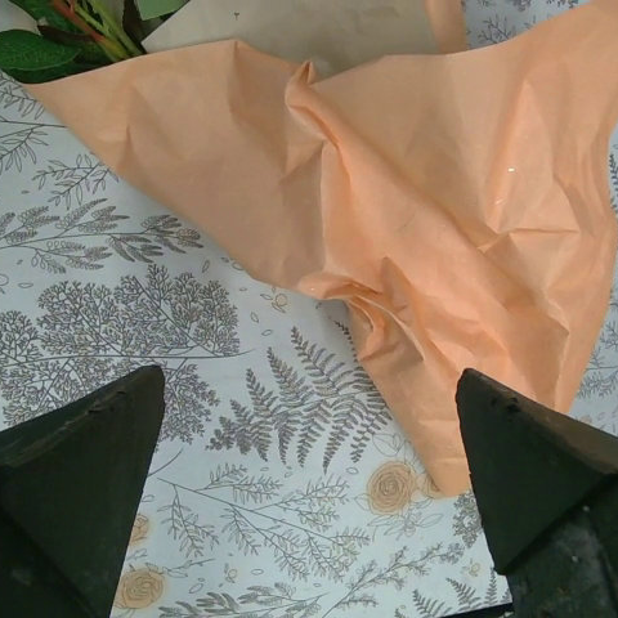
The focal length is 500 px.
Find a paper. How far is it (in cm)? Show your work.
Position in the image: (339, 35)
Edges: (148, 37), (434, 37)
Span in the image = 434 - 148 = 286 px
True span ≈ 12.2 cm
Distance = focal length · true span / span in the image = 500 · 12.2 / 286 = 21.3 cm
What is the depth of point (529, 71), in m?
0.194
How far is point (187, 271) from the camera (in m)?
0.281
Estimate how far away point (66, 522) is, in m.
0.091
